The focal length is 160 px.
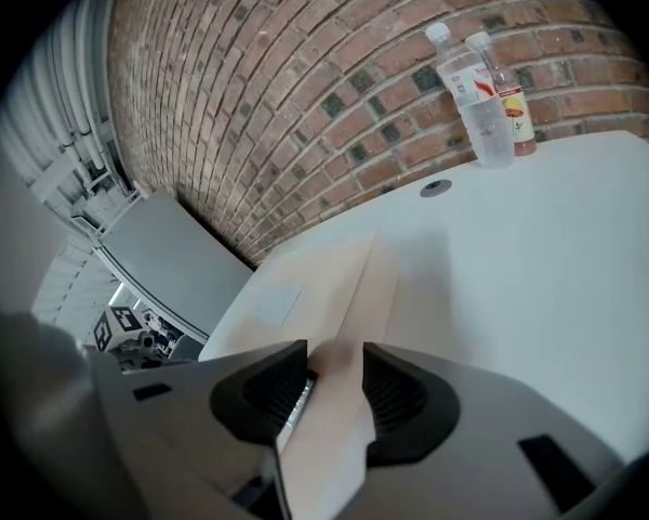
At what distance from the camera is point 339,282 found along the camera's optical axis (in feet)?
0.42

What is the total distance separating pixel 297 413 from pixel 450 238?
0.22 metres

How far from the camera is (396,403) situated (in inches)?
2.33

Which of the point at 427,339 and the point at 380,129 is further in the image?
the point at 380,129

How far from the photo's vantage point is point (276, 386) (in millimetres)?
68

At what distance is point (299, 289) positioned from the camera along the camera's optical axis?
0.15 m

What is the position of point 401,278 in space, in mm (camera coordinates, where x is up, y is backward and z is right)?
(-22, -177, 90)

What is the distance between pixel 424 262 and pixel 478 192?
142mm

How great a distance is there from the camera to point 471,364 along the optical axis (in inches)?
3.06

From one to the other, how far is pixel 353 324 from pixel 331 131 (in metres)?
0.40

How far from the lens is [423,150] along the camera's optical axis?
26.4 cm

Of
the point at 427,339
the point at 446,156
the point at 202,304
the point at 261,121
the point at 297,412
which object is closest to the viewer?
the point at 297,412

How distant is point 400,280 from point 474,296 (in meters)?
0.08

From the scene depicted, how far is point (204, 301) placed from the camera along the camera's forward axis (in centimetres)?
82.8

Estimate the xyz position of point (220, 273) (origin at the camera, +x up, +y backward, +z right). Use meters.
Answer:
(-0.081, -0.917, -0.643)

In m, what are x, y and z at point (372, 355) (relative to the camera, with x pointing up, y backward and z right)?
(-0.055, -0.083, 0.027)

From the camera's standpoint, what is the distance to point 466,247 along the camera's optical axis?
0.14 m

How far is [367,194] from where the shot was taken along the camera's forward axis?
405 mm

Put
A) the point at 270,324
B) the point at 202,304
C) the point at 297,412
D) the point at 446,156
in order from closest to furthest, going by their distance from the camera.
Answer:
the point at 297,412 < the point at 270,324 < the point at 446,156 < the point at 202,304

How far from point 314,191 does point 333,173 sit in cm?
9.0

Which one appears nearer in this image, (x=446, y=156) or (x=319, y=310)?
(x=319, y=310)

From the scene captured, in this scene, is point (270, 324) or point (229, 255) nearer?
point (270, 324)

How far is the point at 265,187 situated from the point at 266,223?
195 millimetres
